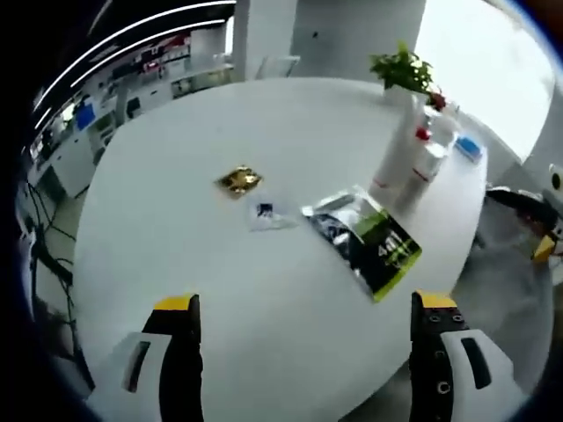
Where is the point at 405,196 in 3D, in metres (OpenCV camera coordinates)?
(0.167, -0.031, 0.260)

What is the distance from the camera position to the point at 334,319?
180 millimetres

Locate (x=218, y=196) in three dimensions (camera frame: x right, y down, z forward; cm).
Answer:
(-12.7, -3.1, 27.3)

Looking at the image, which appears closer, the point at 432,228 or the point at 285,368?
the point at 285,368

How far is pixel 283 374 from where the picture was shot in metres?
0.137

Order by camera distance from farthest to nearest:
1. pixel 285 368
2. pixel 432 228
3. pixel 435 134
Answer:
pixel 435 134 → pixel 432 228 → pixel 285 368

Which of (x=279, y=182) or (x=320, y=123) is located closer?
(x=279, y=182)

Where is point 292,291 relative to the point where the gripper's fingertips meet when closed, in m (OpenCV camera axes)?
(-0.005, 0.034, 0.073)

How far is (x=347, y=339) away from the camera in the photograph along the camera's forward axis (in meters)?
0.165

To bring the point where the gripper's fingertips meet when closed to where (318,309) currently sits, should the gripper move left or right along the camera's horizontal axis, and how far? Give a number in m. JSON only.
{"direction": "right", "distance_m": 0.023}

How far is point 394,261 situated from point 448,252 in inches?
5.12

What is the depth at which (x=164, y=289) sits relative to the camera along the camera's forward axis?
173 millimetres

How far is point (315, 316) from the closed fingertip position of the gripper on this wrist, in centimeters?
8.4

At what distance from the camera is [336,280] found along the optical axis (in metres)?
0.209

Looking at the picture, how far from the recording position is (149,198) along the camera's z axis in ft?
0.846

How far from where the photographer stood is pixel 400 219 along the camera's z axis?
27.8cm

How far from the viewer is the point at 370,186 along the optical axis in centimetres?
29.8

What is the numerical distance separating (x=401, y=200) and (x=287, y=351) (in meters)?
0.269

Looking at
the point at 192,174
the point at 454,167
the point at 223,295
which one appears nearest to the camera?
the point at 223,295

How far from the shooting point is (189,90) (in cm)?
298.7

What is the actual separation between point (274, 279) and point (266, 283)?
1.2 cm

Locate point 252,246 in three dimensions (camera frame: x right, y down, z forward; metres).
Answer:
(-0.059, 0.038, 0.227)

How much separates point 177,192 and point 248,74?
8.568 ft

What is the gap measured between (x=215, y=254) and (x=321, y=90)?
85.8 centimetres

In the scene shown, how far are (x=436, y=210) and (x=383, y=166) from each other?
0.568 feet

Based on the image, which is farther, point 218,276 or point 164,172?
point 164,172

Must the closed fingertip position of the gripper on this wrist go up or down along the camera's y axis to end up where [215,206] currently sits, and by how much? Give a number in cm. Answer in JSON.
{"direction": "up", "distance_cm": 6.5}
